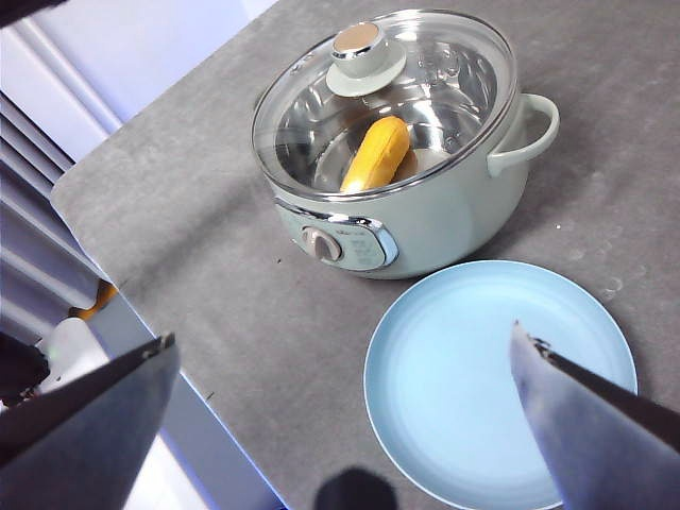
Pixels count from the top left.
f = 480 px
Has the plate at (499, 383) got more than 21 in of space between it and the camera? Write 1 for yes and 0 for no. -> 0
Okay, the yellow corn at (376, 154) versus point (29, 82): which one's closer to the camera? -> the yellow corn at (376, 154)
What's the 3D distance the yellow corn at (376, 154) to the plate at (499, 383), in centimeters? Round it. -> 24 cm
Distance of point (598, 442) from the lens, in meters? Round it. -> 0.10 m
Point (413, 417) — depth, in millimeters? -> 388 mm
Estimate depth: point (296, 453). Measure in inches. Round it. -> 16 in
